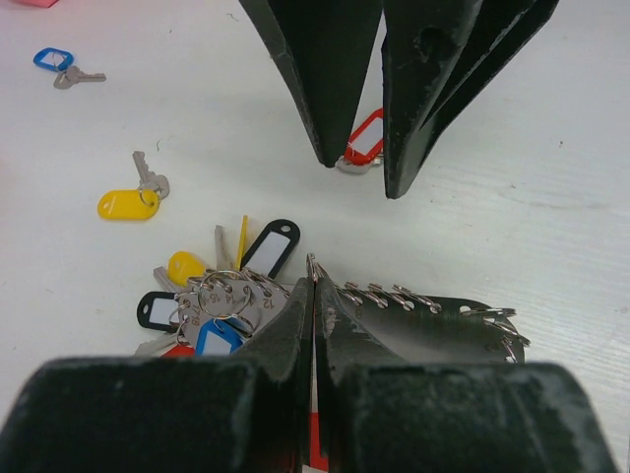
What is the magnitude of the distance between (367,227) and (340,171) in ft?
0.14

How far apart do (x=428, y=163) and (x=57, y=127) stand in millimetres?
298

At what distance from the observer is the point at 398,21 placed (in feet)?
0.26

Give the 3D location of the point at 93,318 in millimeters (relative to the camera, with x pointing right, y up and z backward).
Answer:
(-140, -51, -234)

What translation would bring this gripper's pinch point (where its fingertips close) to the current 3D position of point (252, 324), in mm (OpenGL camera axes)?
(-28, -20, -19)

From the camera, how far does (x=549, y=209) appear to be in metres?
0.20

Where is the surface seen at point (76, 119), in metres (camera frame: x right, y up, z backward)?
(-0.201, 0.095, -0.313)

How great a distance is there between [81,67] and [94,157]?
0.11 meters

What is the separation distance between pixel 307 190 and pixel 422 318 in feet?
0.40

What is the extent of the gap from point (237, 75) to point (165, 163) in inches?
3.47

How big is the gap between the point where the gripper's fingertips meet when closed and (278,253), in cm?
7.8

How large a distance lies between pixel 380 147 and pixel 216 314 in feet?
0.46

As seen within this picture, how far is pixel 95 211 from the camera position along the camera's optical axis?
269 mm

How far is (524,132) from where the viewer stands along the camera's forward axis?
22.6 centimetres

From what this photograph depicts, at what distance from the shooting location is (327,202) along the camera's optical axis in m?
0.23

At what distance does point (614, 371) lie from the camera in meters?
0.17

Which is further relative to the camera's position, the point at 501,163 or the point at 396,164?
the point at 501,163

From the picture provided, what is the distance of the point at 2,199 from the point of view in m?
0.29

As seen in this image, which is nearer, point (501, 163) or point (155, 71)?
point (501, 163)

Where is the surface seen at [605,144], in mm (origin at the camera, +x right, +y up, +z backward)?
(160, 51, -214)

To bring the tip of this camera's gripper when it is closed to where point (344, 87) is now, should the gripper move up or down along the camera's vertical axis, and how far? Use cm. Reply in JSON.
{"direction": "up", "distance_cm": 7.2}

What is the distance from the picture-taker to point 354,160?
0.24 meters

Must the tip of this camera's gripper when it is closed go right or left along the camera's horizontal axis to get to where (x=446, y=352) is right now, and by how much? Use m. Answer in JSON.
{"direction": "right", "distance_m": 0.048}

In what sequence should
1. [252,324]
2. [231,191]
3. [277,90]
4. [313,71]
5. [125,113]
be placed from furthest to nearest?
[125,113] → [277,90] → [231,191] → [252,324] → [313,71]

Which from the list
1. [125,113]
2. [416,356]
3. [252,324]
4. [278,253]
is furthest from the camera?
[125,113]

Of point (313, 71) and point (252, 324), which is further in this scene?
point (252, 324)

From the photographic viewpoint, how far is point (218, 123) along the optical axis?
279 millimetres
